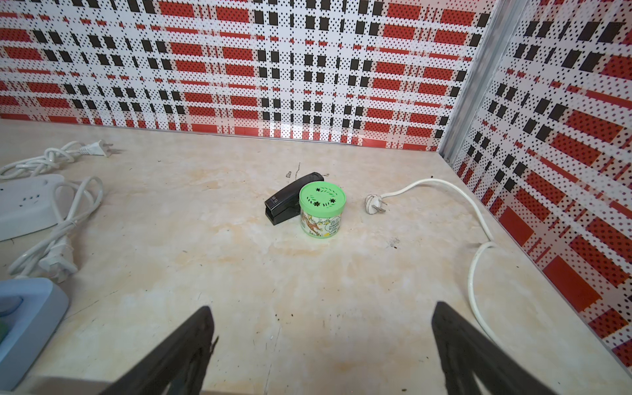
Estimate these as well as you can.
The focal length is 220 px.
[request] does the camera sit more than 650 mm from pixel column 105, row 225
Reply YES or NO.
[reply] NO.
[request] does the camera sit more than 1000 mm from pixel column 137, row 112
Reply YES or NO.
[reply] NO.
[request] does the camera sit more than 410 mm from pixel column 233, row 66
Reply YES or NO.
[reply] YES.
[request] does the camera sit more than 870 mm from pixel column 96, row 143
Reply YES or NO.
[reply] NO.
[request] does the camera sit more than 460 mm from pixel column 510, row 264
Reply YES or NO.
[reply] NO.
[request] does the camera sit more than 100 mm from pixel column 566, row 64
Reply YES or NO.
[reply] YES.
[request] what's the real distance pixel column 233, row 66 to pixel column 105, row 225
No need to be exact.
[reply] 405 mm.
